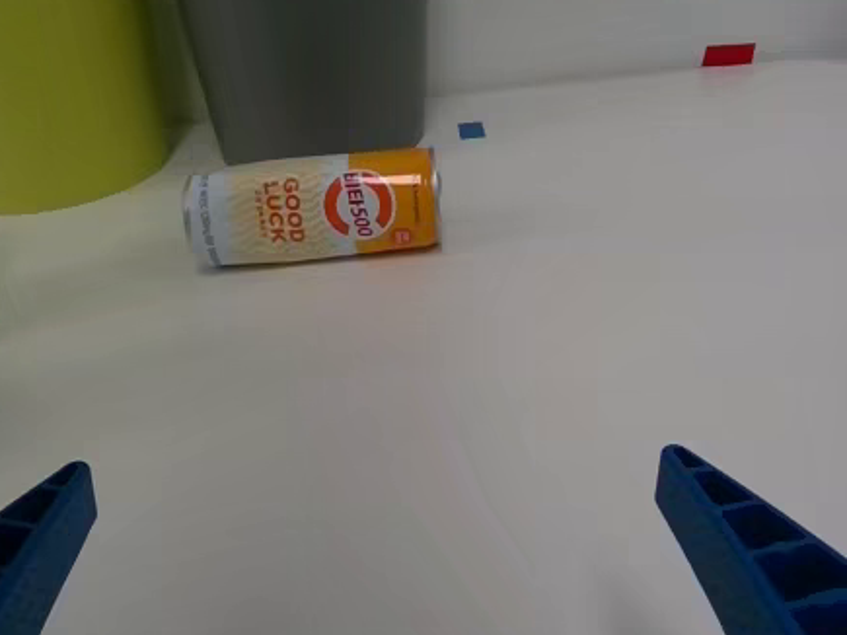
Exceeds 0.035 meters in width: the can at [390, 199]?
Yes.
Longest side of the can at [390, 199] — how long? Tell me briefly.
The longest side of the can at [390, 199] is approximately 0.129 meters.
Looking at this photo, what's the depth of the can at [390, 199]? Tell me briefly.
From the lens, the can at [390, 199] is about 0.387 meters away.
